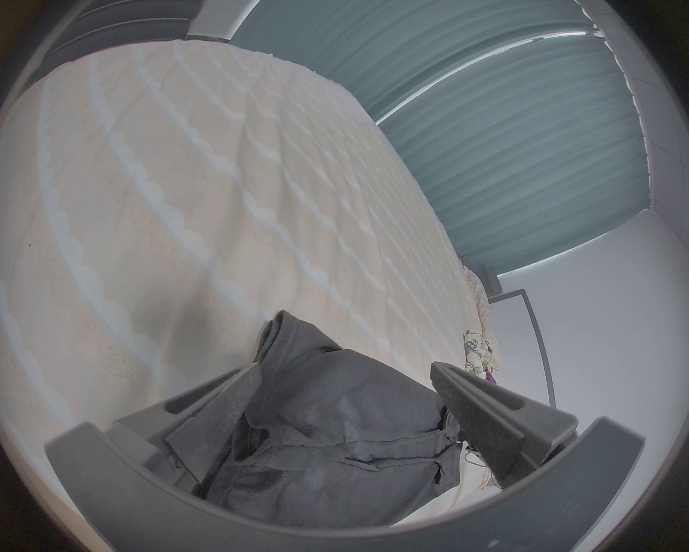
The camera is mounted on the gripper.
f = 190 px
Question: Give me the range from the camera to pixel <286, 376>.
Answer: 5.1 inches.

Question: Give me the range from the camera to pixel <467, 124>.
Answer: 37.2 inches.

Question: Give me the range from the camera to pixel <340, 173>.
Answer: 13.1 inches.

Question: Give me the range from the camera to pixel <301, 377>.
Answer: 5.4 inches.

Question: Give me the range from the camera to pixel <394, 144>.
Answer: 48.3 inches.

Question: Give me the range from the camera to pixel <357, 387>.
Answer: 6.8 inches.

